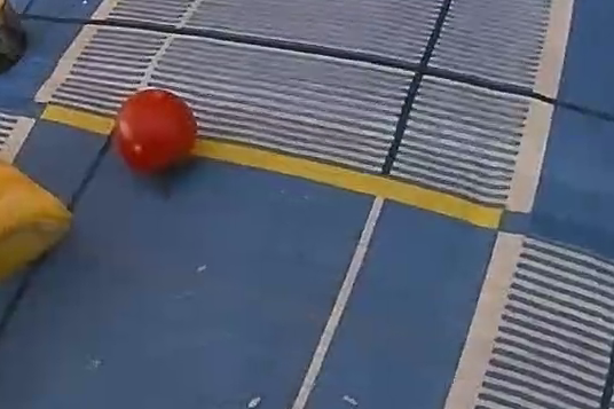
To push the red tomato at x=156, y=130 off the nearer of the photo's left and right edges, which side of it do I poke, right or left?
Right.
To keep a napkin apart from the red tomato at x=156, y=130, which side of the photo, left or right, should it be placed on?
Right.
